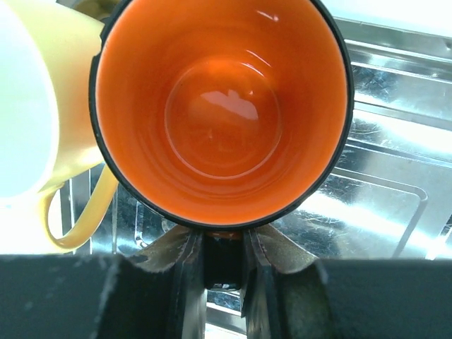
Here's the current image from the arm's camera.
the mug at (222,99) forward distance from tips along the gripper's axis ... 1 inch
